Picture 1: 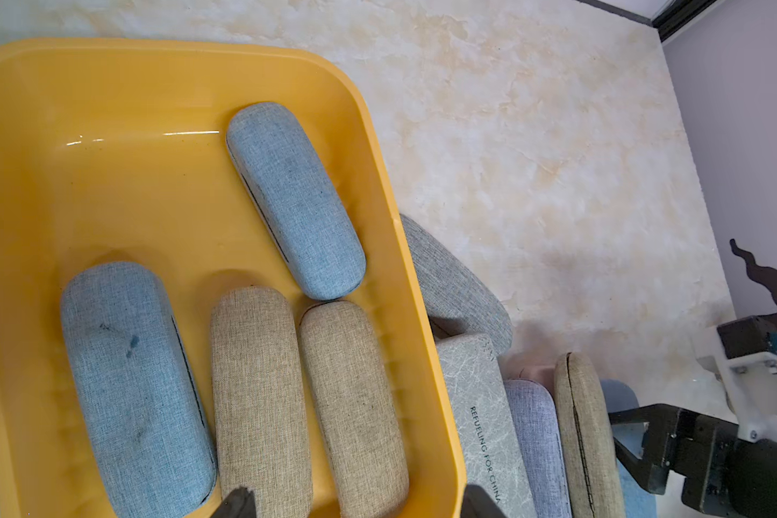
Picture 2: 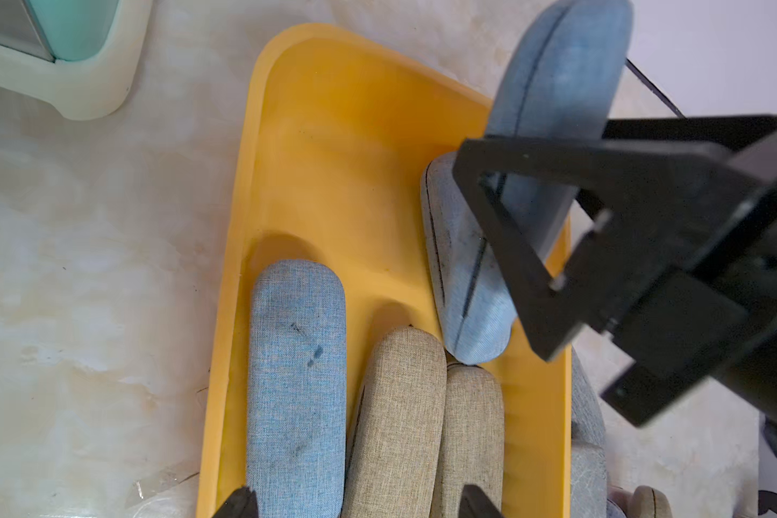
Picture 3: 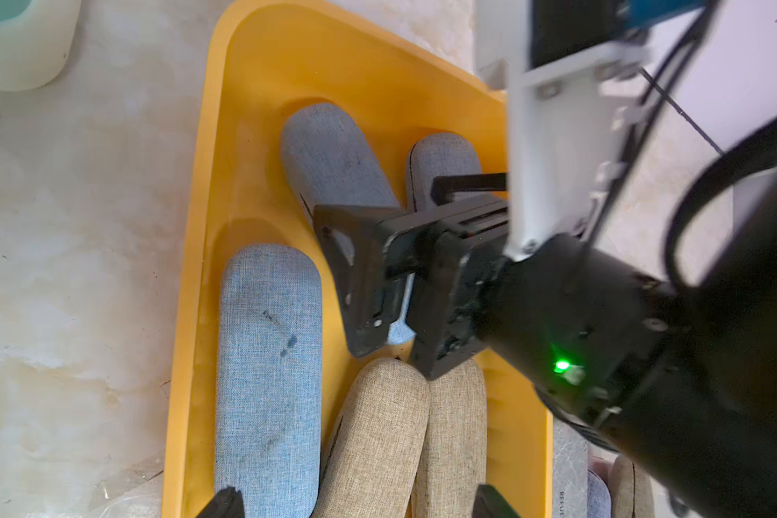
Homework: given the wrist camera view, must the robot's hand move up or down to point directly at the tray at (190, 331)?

Up.

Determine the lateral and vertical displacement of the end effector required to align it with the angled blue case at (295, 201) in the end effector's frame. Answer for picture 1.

4.1 cm left, 3.3 cm up.

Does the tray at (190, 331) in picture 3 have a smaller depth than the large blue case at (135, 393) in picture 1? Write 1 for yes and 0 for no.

1

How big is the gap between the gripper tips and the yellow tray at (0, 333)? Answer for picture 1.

Approximately 20.1 cm.

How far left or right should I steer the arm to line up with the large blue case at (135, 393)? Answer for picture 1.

13.0 cm left.

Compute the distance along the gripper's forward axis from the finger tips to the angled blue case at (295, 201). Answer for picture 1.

Approximately 21.7 cm.

